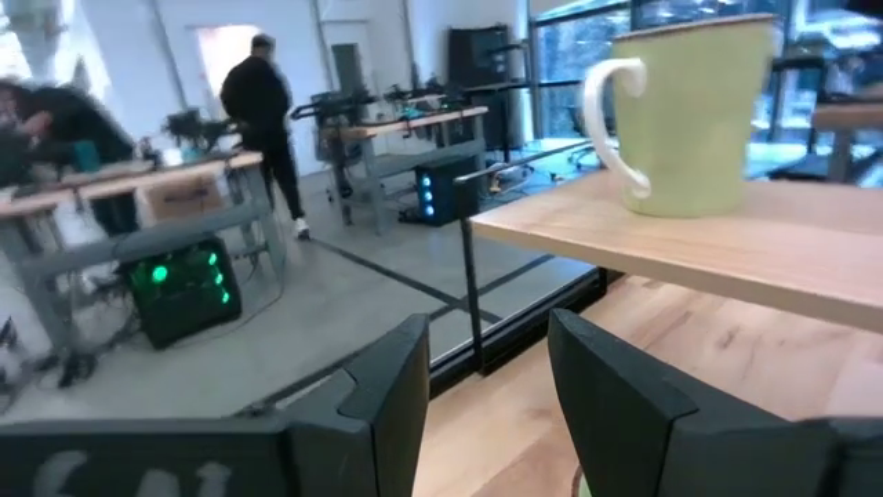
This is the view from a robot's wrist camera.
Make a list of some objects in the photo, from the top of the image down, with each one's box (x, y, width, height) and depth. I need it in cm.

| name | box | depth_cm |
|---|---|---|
| green mug | [584, 14, 194, 203] | 26.8 |
| office chair | [288, 92, 76, 110] | 349.8 |
| black computer tower | [414, 157, 65, 69] | 360.6 |
| wooden shelf | [472, 171, 411, 162] | 22.9 |
| cardboard box | [138, 174, 88, 52] | 267.0 |
| black computer tower | [121, 236, 120, 113] | 232.6 |
| wooden shelf | [414, 276, 469, 221] | 32.8 |

